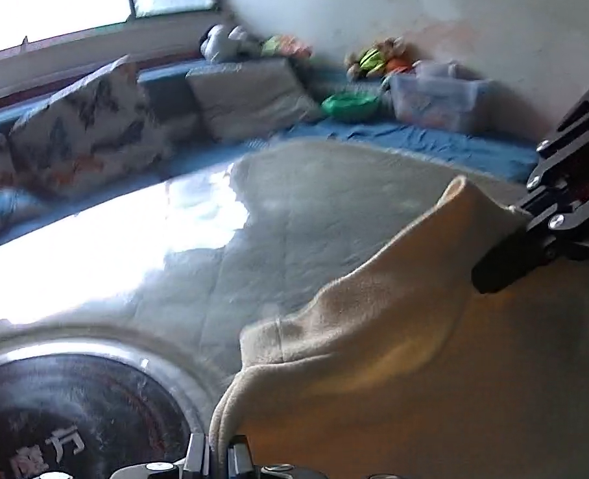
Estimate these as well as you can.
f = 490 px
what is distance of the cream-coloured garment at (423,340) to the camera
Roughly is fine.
20cm
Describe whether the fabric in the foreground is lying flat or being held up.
The fabric is being held up by grippers.
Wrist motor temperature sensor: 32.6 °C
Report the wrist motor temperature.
32.6 °C
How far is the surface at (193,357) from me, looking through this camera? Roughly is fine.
29cm
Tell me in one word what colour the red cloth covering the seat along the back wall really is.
Blue
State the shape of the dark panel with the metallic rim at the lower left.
It is round.
